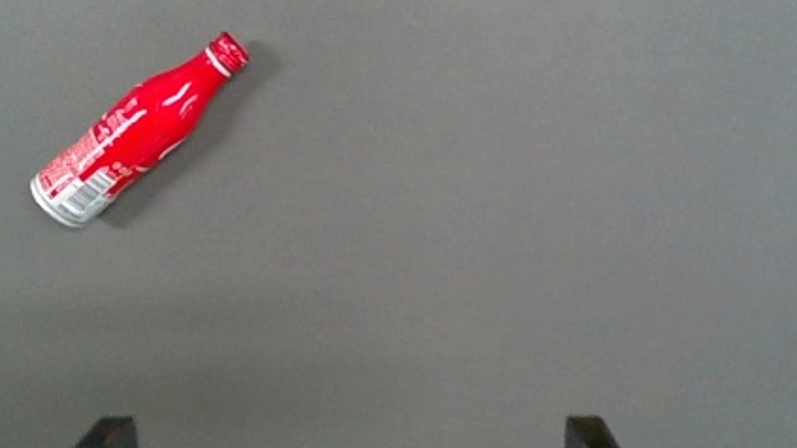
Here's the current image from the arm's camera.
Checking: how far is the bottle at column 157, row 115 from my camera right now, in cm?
approx. 52.6cm
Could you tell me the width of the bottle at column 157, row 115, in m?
approx. 0.052m
